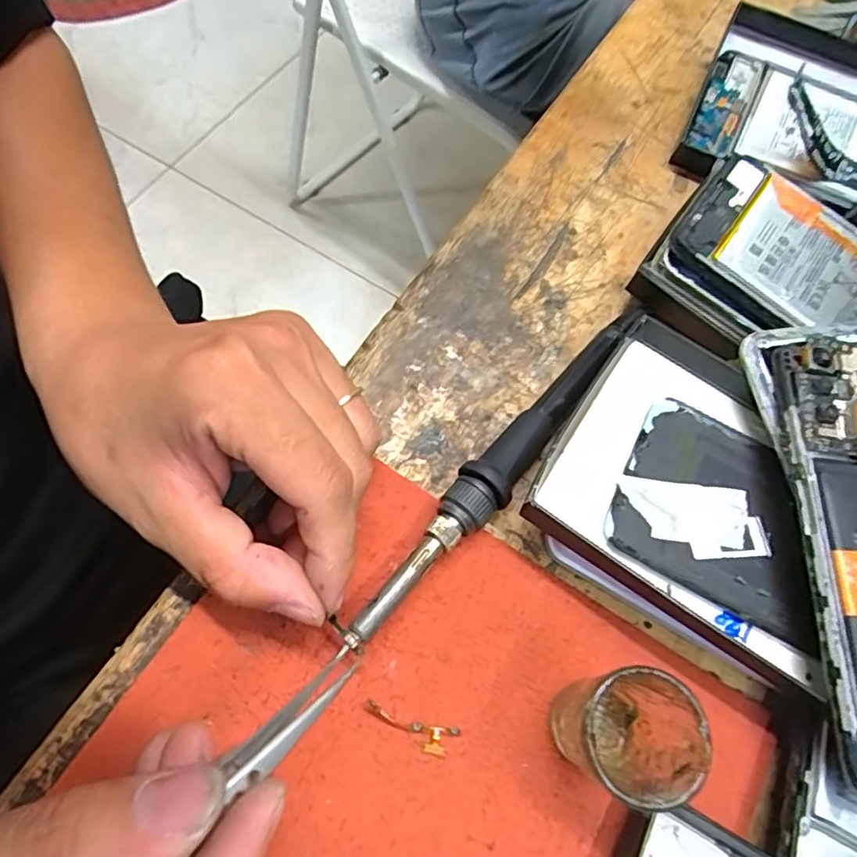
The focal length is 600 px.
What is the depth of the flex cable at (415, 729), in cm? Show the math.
Edges: (365, 705), (459, 735)
True size across the view ≈ 3.4 cm
Apparent size = √((459 − 365)² + (735 − 705)²) = 99 px
Distance from the camera = focal length × true size / apparent size = 600 × 3.4 / 99 = 20.6 cm
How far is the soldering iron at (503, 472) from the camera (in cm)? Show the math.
Edges: (638, 309), (343, 647)
True size across the view ≈ 17.6 cm
Apparent size = √((638 − 343)² + (647 − 309)²) = 449 px
Distance from the camera = focal length × true size / apparent size = 600 × 17.6 / 449 = 23.5 cm
